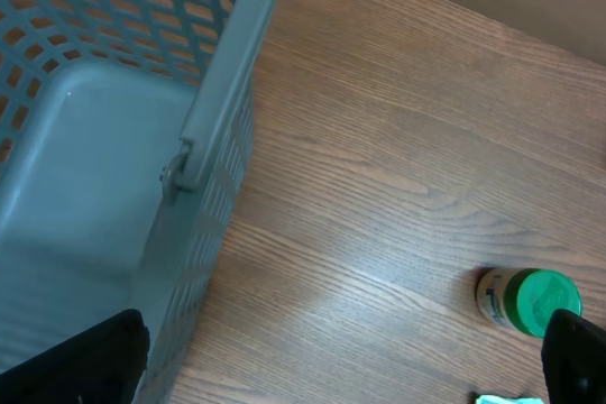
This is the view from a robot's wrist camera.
If I tell the robot to shift its gripper leftward in the camera frame, will that help it reach the green-lidded jar @ (x=521, y=293)?
no
Of two statements, 'the basket @ (x=109, y=130) is left of the centre' and 'the basket @ (x=109, y=130) is right of the centre', which is true, the second or the first?
the first
